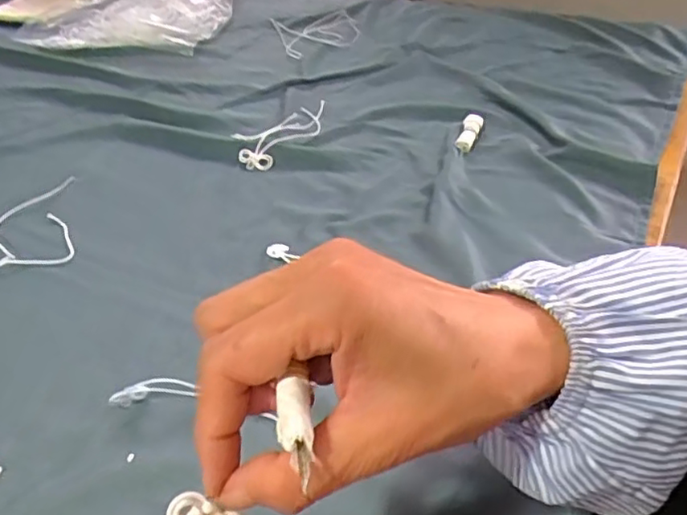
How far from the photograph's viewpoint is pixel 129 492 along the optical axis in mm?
348

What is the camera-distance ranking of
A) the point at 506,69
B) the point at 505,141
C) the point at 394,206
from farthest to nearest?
the point at 506,69 > the point at 505,141 > the point at 394,206

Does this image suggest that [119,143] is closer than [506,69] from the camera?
Yes

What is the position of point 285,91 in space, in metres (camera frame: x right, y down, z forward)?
(-0.071, -0.204, 0.774)

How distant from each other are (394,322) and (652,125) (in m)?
0.572

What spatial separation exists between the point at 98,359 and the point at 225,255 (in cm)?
13.5

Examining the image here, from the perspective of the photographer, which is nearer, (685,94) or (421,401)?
(421,401)

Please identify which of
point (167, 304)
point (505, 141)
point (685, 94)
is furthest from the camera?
point (685, 94)

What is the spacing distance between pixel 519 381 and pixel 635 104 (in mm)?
582

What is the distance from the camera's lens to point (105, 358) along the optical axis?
445mm

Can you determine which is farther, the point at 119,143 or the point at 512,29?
the point at 512,29

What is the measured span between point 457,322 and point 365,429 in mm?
48

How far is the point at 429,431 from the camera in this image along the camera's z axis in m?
0.208

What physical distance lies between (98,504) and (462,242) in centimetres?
32.0

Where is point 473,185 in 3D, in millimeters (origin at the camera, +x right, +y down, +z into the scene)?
(119, -66, 577)

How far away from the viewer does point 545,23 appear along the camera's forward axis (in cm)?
87.7

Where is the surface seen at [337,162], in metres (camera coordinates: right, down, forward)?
(-0.007, -0.097, 0.641)

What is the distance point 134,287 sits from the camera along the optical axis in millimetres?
510

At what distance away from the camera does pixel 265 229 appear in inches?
21.85

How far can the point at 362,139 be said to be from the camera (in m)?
0.674

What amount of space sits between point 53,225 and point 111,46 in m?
0.456

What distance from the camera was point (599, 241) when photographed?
51.5 cm

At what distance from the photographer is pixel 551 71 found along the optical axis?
80.1 centimetres
